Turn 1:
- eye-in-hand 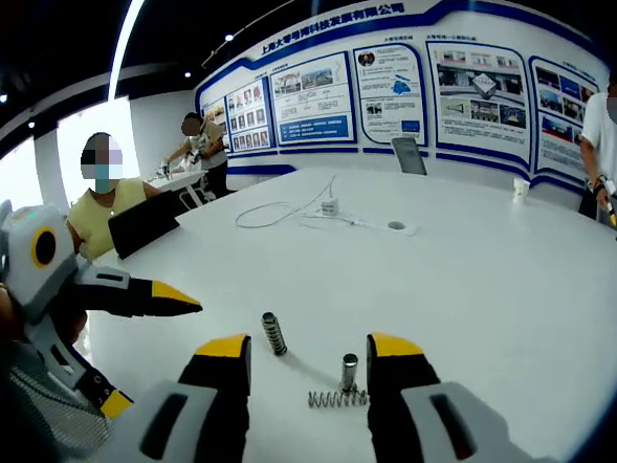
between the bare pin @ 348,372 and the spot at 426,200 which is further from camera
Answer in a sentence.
The more distant is the spot at 426,200.
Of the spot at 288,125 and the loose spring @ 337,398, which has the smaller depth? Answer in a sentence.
It looks like the loose spring @ 337,398 is nearer.
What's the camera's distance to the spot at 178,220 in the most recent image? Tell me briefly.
26.6 in.
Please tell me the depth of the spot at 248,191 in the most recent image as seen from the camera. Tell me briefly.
Around 35.2 in.
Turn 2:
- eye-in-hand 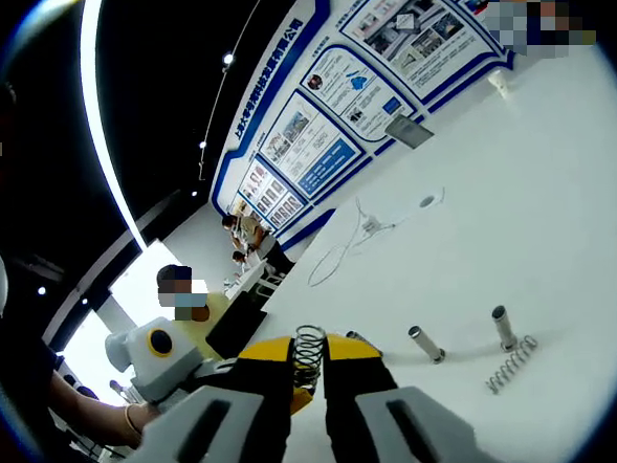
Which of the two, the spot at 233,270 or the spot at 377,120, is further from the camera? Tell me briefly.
Probably the spot at 233,270.
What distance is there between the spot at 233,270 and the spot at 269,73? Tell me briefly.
Somewhere around 154.2 in.
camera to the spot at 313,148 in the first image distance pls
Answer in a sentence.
The depth is 101.5 in.
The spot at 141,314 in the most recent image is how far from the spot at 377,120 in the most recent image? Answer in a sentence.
It comes to 193.4 in.
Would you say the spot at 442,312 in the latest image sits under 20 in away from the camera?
Yes
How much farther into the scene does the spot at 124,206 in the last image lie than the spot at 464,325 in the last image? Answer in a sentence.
It's 76.6 in farther away.
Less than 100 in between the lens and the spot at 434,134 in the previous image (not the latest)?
Yes
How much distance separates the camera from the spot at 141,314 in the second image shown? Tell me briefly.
About 123.5 in.
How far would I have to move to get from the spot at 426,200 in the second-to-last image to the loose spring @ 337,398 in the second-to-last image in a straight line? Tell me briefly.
About 23.5 in, straight-line.
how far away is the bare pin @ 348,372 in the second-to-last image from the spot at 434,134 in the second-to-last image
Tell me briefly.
approx 83.8 in
